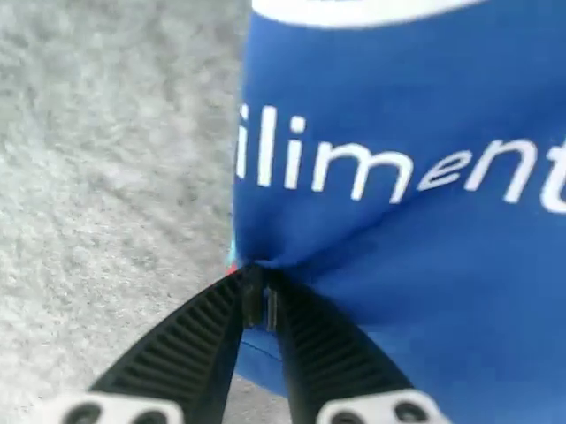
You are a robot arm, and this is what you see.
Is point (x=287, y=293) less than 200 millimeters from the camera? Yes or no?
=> yes
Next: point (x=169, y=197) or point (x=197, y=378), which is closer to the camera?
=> Point (x=197, y=378) is nearer.
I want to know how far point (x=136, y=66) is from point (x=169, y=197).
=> Best guess: 48 millimeters.
